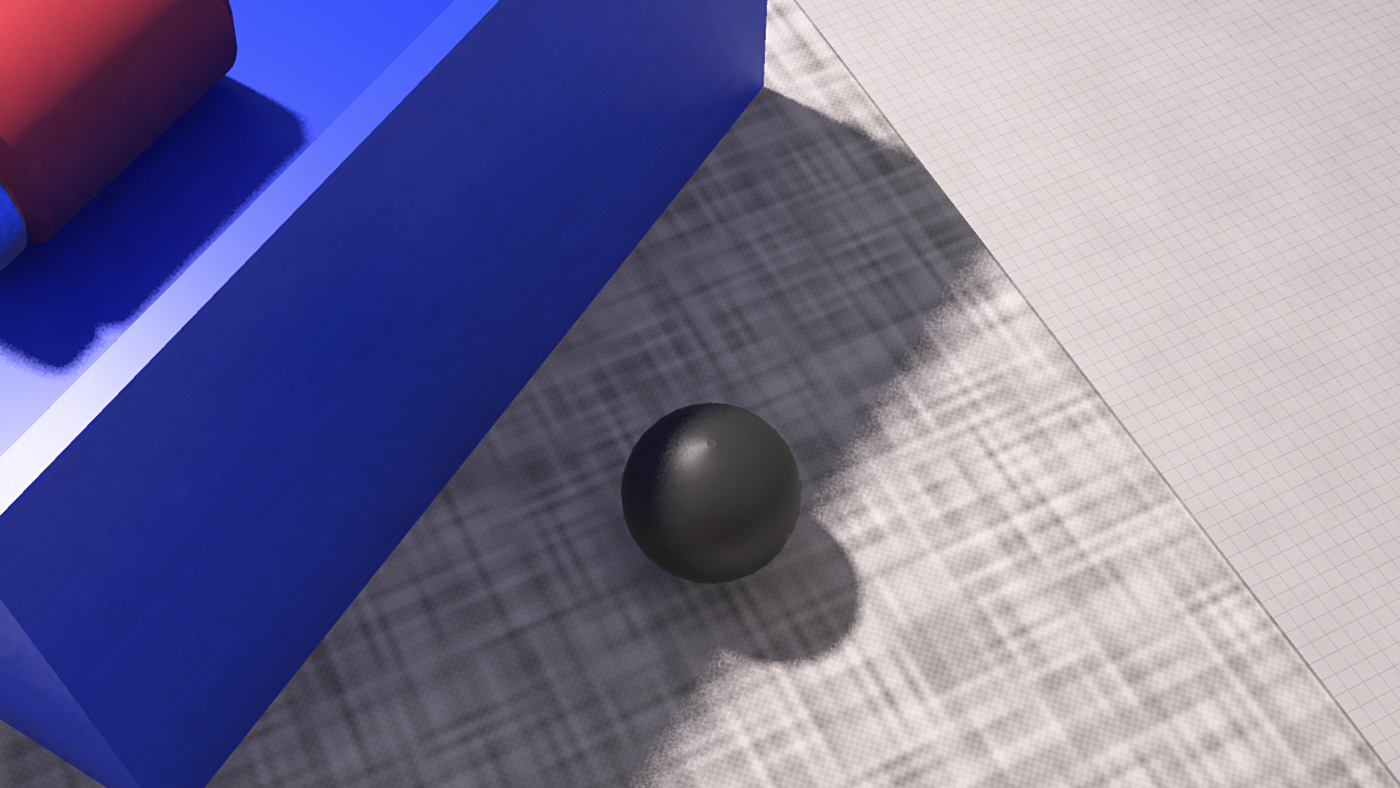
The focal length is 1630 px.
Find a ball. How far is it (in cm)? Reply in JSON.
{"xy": [711, 493], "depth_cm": 35.4}
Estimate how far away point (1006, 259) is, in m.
1.234
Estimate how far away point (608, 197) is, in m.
0.413
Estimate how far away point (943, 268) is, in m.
0.439
